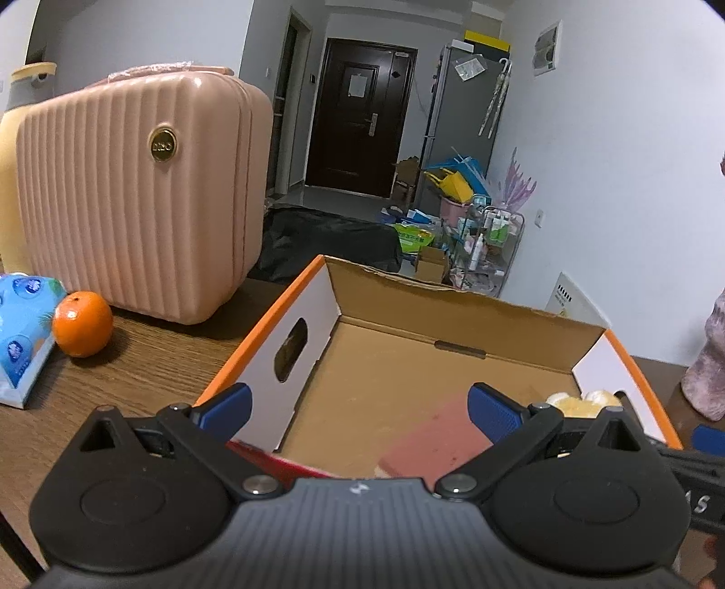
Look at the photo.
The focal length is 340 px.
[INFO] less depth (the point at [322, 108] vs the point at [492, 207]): point at [492, 207]
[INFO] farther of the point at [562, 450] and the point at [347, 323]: point at [347, 323]
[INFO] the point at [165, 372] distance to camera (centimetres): 24.8
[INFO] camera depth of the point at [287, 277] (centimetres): 103.3
